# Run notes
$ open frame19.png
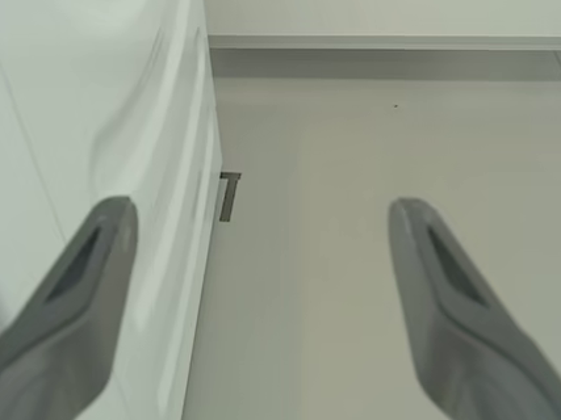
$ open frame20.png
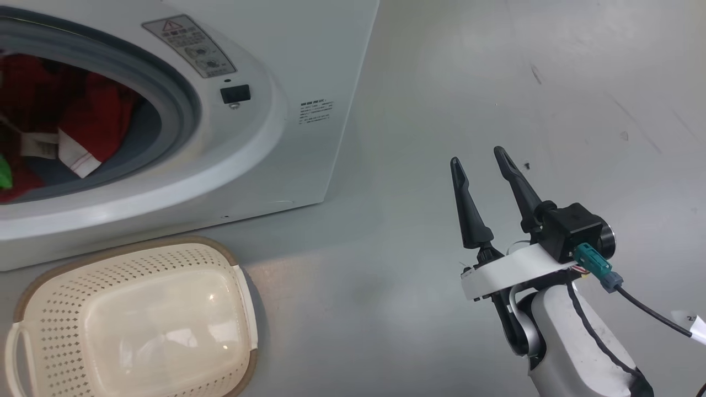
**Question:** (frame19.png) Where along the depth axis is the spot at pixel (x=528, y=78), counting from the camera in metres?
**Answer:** 0.909 meters

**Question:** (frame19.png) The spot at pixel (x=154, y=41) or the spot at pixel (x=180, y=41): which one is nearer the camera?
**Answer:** The spot at pixel (x=154, y=41)

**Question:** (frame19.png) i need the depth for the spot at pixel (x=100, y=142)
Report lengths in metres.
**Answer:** 0.316 meters

